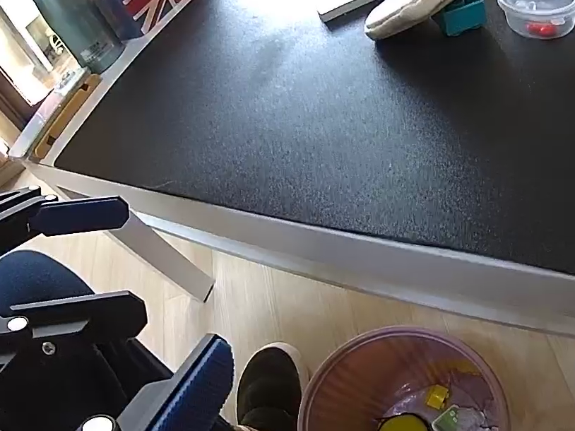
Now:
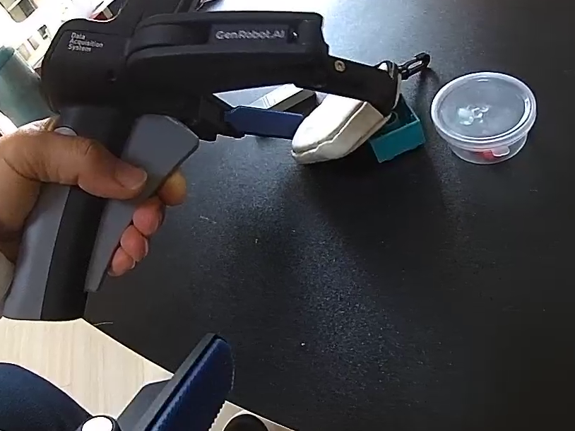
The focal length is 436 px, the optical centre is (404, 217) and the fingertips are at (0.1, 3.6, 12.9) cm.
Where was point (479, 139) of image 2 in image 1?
[538, 12]
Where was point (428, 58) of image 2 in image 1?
out of view
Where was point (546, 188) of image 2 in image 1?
out of view
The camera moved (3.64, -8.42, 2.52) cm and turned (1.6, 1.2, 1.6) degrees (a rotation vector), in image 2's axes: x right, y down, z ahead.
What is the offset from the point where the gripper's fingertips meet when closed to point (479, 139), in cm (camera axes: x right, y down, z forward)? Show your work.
In image 1: (538, 12)
Lens distortion: too large to triangulate
Depth by eye ≈ 22.8 cm
Right of the camera = (x - centre x) * depth / focal length = (479 - 404) * 22.8 / 436 = 3.9 cm
Down from the camera = (y - centre y) * depth / focal length = (139 - 217) * 22.8 / 436 = -4.1 cm
From the fingertips = (right, down, depth) - fingertips = (3.9, -4.1, 22.8) - (0.1, 3.6, 12.9) = (3.8, -7.7, 9.9) cm
Between the fingers? no
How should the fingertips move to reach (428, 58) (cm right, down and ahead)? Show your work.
In image 1: out of view, so can't triangulate
Depth by eye ≈ 30.6 cm
Right of the camera ≈ 1.8 cm
Down from the camera ≈ -11.8 cm
From the fingertips = (right, down, depth) - fingertips = (1.8, -11.8, 30.6) - (0.1, 3.6, 12.9) = (1.7, -15.4, 17.7) cm
Between the fingers? no
